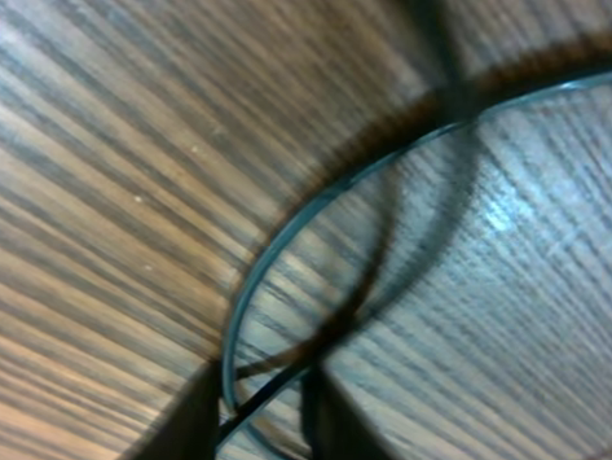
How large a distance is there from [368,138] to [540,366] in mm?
69

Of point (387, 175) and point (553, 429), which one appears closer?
point (387, 175)

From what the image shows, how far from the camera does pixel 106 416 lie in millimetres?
106

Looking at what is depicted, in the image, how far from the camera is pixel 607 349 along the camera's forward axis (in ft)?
0.306

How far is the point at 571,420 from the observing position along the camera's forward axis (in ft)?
0.362

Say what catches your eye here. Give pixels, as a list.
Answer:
- thin cord [247, 410]

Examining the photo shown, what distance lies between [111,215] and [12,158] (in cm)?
1.7

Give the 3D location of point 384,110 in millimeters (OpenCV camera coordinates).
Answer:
(11, -17, 60)

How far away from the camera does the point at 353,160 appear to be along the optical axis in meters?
0.064

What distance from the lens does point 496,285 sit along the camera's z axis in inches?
3.19

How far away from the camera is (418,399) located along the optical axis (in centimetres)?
10.3

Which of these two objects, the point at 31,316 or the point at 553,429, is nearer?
the point at 31,316

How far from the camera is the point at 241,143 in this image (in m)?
0.061

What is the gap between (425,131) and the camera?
62mm

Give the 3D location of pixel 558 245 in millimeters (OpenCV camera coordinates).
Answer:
(43, 3, 76)

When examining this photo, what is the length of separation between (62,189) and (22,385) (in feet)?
0.206

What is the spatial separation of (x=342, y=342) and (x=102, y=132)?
0.061 meters

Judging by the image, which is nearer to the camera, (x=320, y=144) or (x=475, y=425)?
(x=320, y=144)
